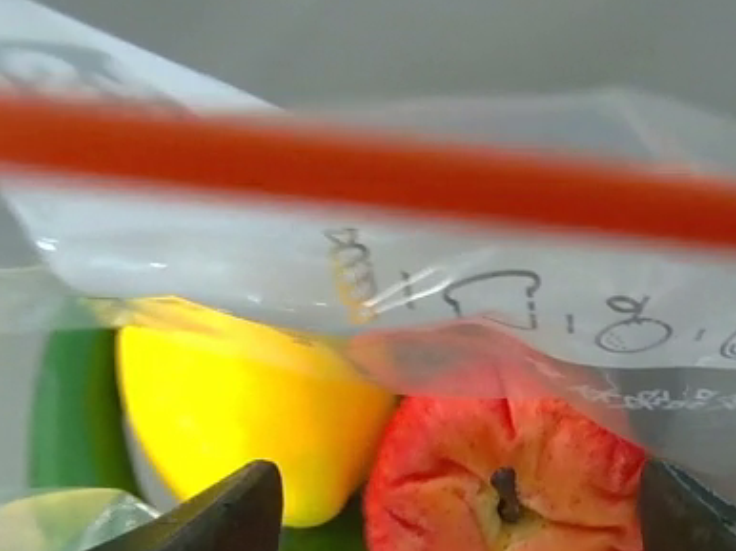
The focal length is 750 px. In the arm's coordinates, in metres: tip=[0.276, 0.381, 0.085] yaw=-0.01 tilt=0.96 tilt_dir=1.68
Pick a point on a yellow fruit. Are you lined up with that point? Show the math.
Yellow fruit: pixel (224, 393)
Spot straight below the gripper: (461, 472)
Error right in the picture ≈ -0.056 m
Error up in the picture ≈ 0.017 m
Picture right, in the arm's axes = (cos(yaw), sin(yaw)) = (cos(-0.01), sin(-0.01)) = (1.000, -0.010)
Picture up, in the arm's axes = (-sin(yaw), cos(yaw)) = (0.010, 1.000)
Move = error right × picture right + error up × picture up = -0.056 × (1.000, -0.010) + 0.017 × (0.010, 1.000) = (-0.056, 0.018) m
New position = tip + move = (0.276, 0.381) + (-0.056, 0.018) = (0.220, 0.399) m
Length of the move = √((-0.056)² + 0.018²) = 0.059 m
Lined up (within 0.02 m)? 0.059 ≥ 0.02, so no
